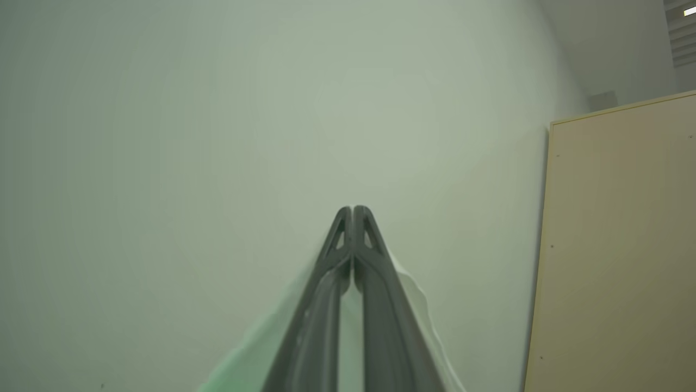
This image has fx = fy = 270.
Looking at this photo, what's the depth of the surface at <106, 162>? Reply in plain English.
The depth of the surface at <106, 162> is 12.5 inches.
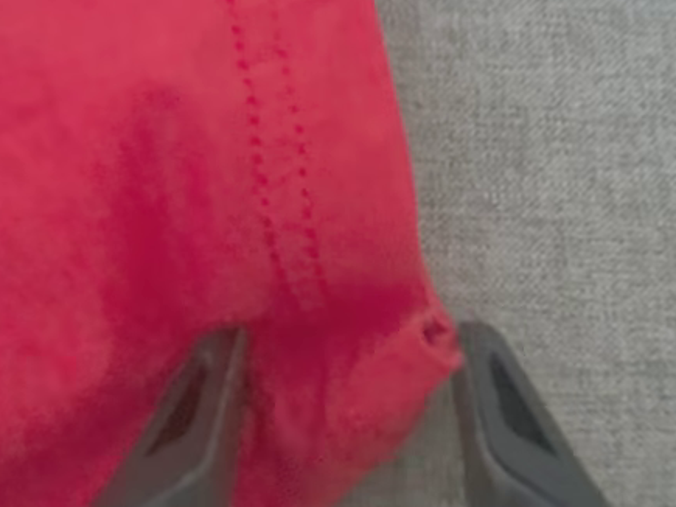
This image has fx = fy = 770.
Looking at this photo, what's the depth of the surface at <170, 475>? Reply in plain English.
The depth of the surface at <170, 475> is 3.2 inches.
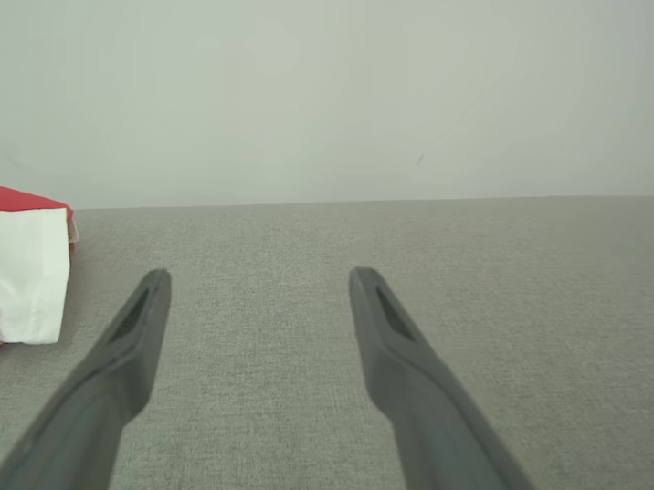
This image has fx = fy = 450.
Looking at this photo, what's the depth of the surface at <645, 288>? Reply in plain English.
The depth of the surface at <645, 288> is 14.0 inches.
